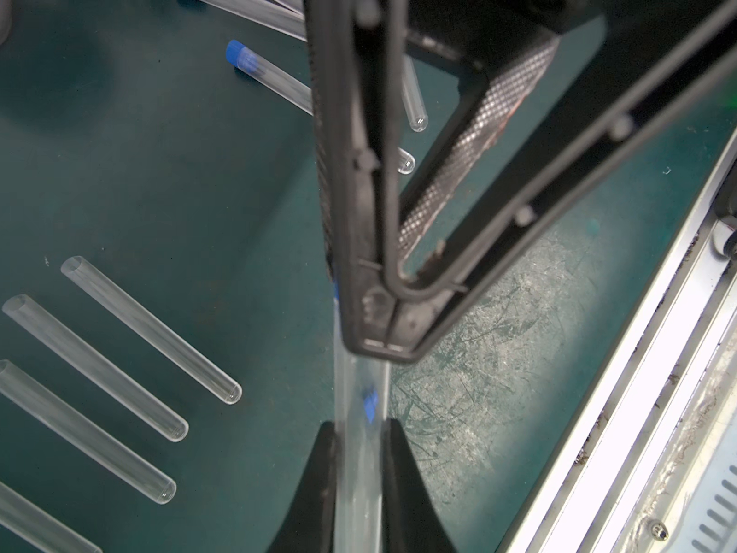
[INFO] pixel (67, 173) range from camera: 8.5 in.
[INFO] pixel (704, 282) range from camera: 9.2 in.
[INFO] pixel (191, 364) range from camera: 8.4 in.
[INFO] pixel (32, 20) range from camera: 8.7 in.
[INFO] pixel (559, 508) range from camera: 8.7 in.
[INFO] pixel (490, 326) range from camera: 8.9 in.
